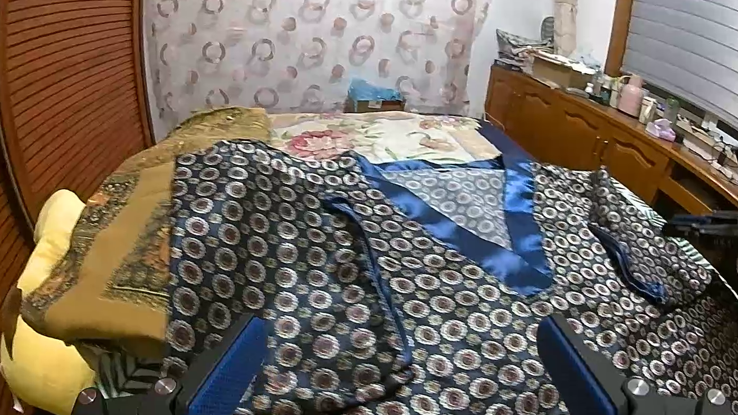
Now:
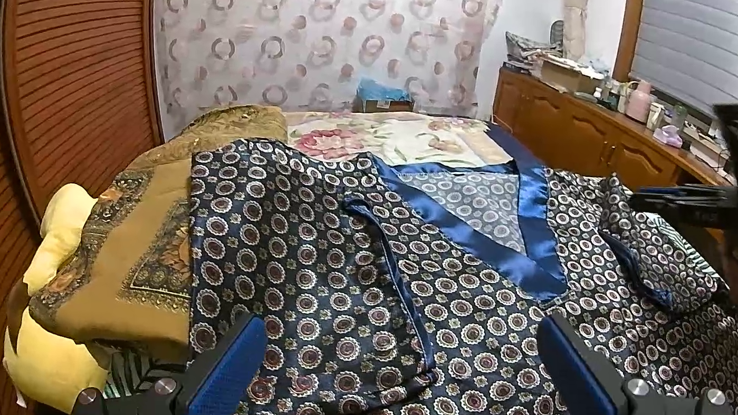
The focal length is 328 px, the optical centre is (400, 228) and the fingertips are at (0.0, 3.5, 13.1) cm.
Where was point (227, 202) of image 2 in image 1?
[207, 203]
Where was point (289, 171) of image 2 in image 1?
[270, 171]
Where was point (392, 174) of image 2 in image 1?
[375, 172]
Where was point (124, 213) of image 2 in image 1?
[110, 216]
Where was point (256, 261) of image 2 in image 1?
[235, 260]
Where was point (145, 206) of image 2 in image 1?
[131, 209]
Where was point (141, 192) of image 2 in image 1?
[128, 195]
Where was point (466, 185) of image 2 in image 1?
[450, 181]
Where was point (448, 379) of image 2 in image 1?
[427, 377]
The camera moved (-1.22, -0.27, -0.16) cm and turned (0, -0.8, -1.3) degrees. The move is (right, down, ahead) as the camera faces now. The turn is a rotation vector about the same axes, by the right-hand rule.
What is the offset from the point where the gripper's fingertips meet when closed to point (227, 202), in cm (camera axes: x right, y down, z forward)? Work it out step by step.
Same point in image 1: (207, 203)
Lens distortion: too large to triangulate
Depth by eye ≈ 20.2 cm
Right of the camera ≈ -11.9 cm
Down from the camera ≈ -1.8 cm
From the fingertips = (right, down, depth) − fingertips = (-11.9, -1.8, 20.2) − (0.0, 3.5, 13.1) = (-11.9, -5.3, 7.1) cm
Between the fingers? no
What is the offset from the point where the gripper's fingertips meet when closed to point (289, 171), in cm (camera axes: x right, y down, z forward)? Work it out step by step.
Same point in image 1: (270, 171)
Lens distortion: too large to triangulate
Depth by eye ≈ 26.6 cm
Right of the camera ≈ -9.4 cm
Down from the camera ≈ -4.9 cm
From the fingertips = (right, down, depth) − fingertips = (-9.4, -4.9, 26.6) − (0.0, 3.5, 13.1) = (-9.4, -8.4, 13.5) cm
Between the fingers? no
